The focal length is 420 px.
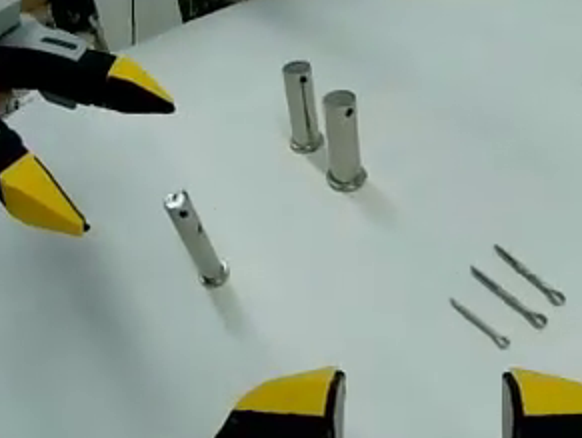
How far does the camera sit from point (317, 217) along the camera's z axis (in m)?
0.263

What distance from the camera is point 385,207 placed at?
0.850 ft

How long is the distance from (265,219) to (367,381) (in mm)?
121

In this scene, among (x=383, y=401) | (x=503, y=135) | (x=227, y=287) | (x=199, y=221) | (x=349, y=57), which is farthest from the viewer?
(x=349, y=57)

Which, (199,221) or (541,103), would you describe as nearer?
(199,221)

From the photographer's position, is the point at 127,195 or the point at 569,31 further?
the point at 569,31

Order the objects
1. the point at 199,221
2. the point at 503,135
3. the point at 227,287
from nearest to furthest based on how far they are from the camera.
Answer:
the point at 199,221
the point at 227,287
the point at 503,135

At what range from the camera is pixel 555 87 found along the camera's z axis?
32.3 cm

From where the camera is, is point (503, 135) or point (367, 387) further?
point (503, 135)

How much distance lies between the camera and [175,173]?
1.033ft

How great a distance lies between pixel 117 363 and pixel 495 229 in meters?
0.234

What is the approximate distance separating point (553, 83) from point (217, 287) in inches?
13.40

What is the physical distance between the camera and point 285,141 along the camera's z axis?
12.58 inches

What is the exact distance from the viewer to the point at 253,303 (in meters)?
0.229

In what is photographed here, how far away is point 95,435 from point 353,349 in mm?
148

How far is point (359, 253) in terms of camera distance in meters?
0.239

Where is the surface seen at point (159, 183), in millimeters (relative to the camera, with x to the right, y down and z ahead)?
(-101, -25, 310)

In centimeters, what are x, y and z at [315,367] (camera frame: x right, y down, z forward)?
(0.9, 7.2, 19.8)

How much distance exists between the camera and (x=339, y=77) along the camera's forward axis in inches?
14.69

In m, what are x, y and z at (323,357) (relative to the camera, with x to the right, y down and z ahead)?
(0.013, 0.067, 0.201)

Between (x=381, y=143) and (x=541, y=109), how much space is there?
147 millimetres

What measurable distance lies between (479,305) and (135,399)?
0.188 m

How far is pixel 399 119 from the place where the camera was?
0.317 metres
